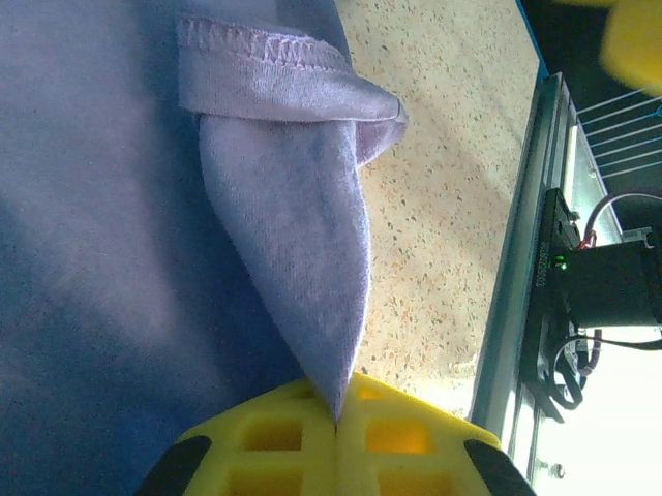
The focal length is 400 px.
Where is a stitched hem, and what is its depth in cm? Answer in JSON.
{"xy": [201, 33], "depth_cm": 9.0}
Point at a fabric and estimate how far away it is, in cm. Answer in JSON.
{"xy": [184, 258], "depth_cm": 11.0}
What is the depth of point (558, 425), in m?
0.288
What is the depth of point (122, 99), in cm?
10.5
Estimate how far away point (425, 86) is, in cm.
23.0
